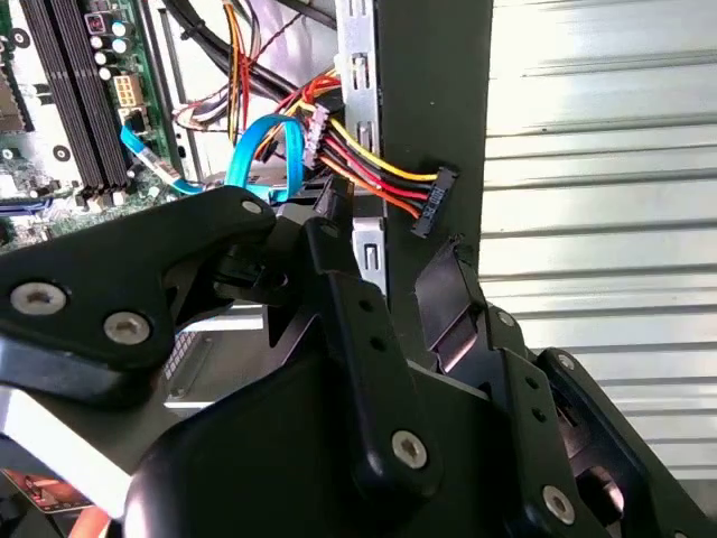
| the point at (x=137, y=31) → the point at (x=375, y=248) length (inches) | 9.5 |
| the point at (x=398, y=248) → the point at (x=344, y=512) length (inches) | 5.0 |
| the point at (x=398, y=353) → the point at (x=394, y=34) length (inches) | 4.5 |
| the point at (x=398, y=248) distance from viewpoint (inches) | 7.1 |
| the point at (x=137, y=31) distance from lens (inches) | 11.5 |
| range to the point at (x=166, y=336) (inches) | 2.6 |
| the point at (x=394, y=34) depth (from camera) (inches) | 5.8 |
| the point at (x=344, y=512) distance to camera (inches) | 2.4 |
